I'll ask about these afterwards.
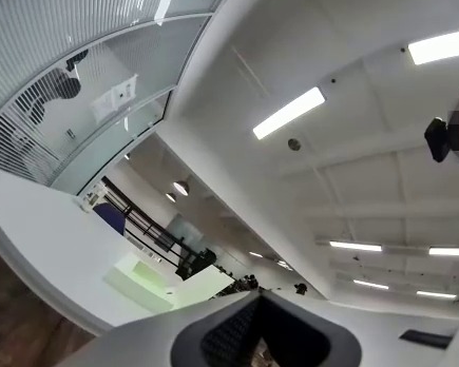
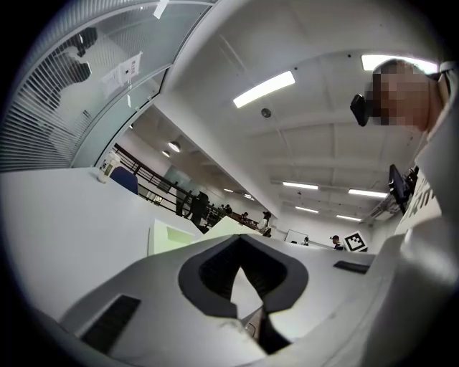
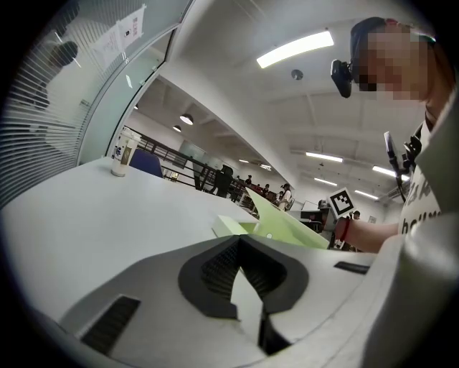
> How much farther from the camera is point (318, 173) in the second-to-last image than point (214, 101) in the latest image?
1.34 m
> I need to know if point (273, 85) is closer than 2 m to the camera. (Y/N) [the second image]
Y
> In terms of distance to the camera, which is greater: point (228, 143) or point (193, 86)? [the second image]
point (228, 143)
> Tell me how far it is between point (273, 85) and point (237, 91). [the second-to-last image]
~1.30 m
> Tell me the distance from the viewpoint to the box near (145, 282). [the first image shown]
~0.62 m
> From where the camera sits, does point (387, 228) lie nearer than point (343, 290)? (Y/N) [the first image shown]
Y
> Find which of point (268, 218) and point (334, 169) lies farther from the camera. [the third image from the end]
point (268, 218)
